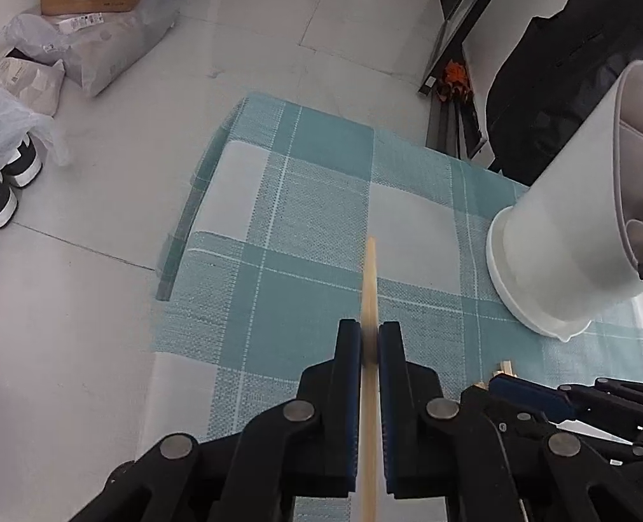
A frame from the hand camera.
Depth of the spot at x=476, y=117 minus depth of the spot at x=112, y=314? Roughly is fine.
Answer: 15 inches
Let me know the depth of the spot at x=624, y=276. Roughly is fine.
Answer: 7 inches
Measure the straight-line distance from the spot at x=607, y=385 to the spot at x=112, y=314. Roughly is fine.
Answer: 25 inches
Give me the depth of the spot at x=505, y=18. Roughly is fine.
Answer: 36 inches
How much distance separates the camera from the spot at x=385, y=101? Roughly is fine.
Answer: 39 inches
